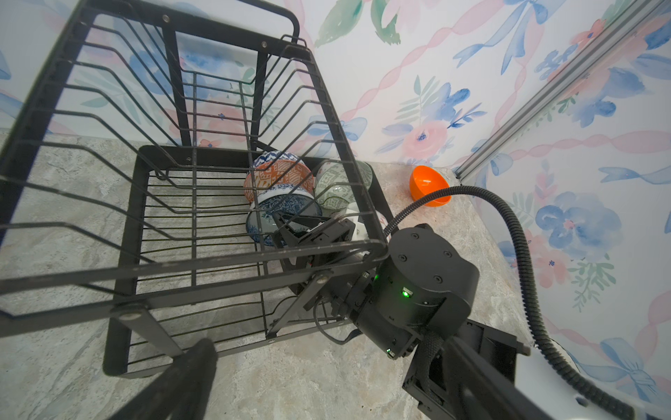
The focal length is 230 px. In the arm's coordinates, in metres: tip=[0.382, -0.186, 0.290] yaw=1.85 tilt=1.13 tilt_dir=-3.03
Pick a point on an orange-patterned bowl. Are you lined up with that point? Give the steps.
Orange-patterned bowl: pixel (269, 172)
Spot straight below the gripper: (253, 387)
Gap right in the picture ≈ -0.033 m (measured in the arm's xy plane; from this camera angle, the point appears right of the landing spot)
Gap up in the picture ≈ 0.272 m
Picture right, in the arm's axes = (cos(yaw), sin(yaw)) = (cos(1.85), sin(1.85)) = (-0.276, 0.961)
Picture up, in the arm's axes = (-sin(yaw), cos(yaw)) = (-0.961, -0.276)
Move = gap right × picture right + gap up × picture up = -0.033 × (-0.276, 0.961) + 0.272 × (-0.961, -0.276) = (-0.252, -0.107) m
New position = tip + move = (0.382, -0.186) + (-0.252, -0.107) = (0.130, -0.293) m
Distance to move = √((-0.252)² + (-0.107)²) = 0.274 m
Lined up (within 0.02 m)? 0.274 ≥ 0.02, so no
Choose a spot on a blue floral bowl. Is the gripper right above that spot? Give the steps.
Blue floral bowl: pixel (290, 203)
Spot straight below the gripper: (253, 387)
Gap right in the picture ≈ 0.005 m
Gap up in the picture ≈ 0.212 m
Picture right, in the arm's axes = (cos(yaw), sin(yaw)) = (cos(1.85), sin(1.85)) = (-0.276, 0.961)
Picture up, in the arm's axes = (-sin(yaw), cos(yaw)) = (-0.961, -0.276)
Move = gap right × picture right + gap up × picture up = 0.005 × (-0.276, 0.961) + 0.212 × (-0.961, -0.276) = (-0.205, -0.054) m
New position = tip + move = (0.382, -0.186) + (-0.205, -0.054) = (0.177, -0.240) m
Distance to move = √((-0.205)² + (-0.054)²) = 0.212 m
Lined up (within 0.02 m)? 0.212 ≥ 0.02, so no
